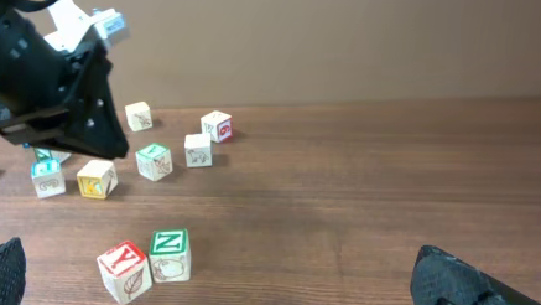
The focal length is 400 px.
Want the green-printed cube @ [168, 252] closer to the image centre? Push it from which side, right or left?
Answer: left
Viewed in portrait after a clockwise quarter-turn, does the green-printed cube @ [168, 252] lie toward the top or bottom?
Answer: top
